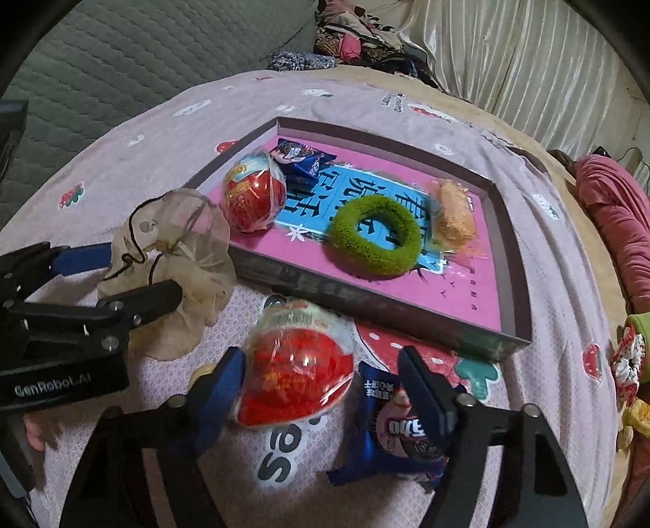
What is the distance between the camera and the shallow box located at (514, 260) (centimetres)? 18.2
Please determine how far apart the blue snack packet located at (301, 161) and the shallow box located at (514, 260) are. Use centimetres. 22.4
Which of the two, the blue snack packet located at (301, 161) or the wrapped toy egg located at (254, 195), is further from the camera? blue snack packet
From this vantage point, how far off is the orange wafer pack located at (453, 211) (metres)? 0.196
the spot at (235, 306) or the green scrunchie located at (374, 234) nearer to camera spot at (235, 306)
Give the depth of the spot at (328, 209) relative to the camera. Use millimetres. 218
